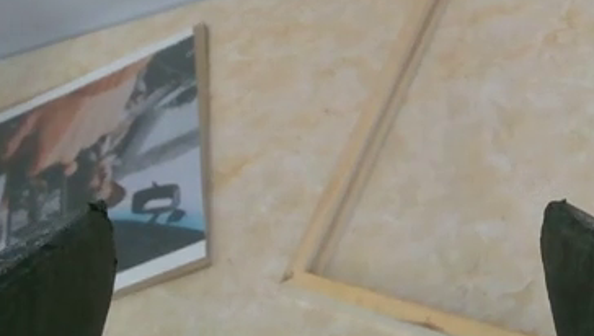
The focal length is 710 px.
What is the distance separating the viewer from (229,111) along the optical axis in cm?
69.2

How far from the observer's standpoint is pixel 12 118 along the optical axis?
32.80 inches

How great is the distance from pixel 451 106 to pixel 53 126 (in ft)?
1.469

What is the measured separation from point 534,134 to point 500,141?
0.027 m

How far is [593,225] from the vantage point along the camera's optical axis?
12.2 cm

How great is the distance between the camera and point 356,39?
0.671 metres

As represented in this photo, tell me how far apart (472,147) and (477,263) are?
0.327 ft

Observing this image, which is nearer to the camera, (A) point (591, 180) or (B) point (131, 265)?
(A) point (591, 180)

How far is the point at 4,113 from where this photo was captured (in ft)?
2.775

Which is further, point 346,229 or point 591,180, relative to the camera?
point 346,229

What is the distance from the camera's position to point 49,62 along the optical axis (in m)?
0.881

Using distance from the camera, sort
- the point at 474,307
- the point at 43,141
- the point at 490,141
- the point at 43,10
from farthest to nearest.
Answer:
the point at 43,10
the point at 43,141
the point at 490,141
the point at 474,307

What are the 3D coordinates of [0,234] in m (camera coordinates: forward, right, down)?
(0.735, -0.296, 0.065)

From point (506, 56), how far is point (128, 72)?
0.417 m

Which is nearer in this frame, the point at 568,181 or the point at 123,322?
the point at 568,181

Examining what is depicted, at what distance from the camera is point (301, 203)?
0.595 m

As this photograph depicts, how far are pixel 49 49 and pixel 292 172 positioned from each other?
1.452ft

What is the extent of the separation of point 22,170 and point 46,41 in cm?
22.4

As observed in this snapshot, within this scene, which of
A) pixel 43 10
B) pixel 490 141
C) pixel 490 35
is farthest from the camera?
pixel 43 10

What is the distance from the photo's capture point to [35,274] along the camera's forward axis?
0.365ft

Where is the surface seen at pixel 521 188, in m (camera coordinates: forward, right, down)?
(0.513, 0.166, 0.015)

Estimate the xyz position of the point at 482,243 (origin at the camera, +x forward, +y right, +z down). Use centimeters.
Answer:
(50.3, 13.4, 5.4)

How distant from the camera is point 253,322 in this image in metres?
0.553
